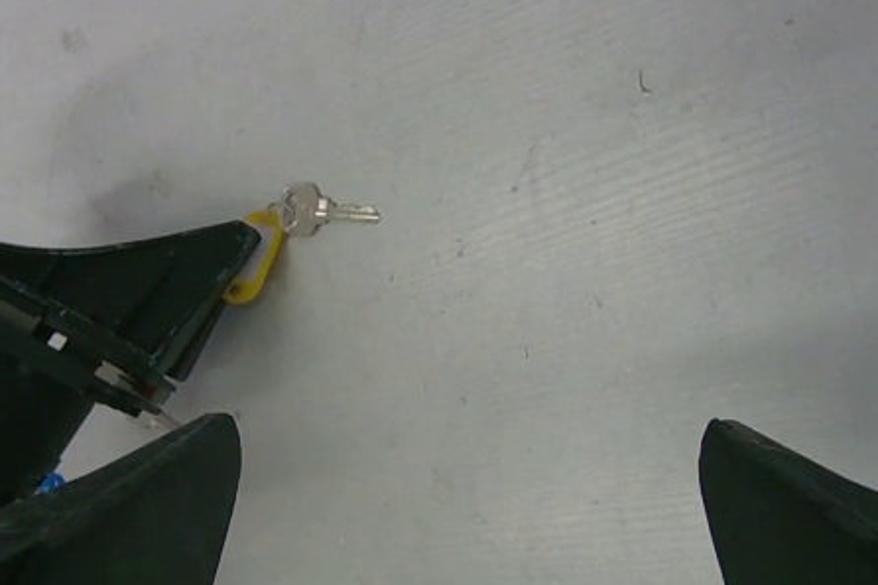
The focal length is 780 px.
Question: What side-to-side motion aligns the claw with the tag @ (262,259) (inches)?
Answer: left: 4.0 inches

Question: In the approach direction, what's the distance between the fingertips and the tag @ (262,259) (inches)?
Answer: 7.2 inches

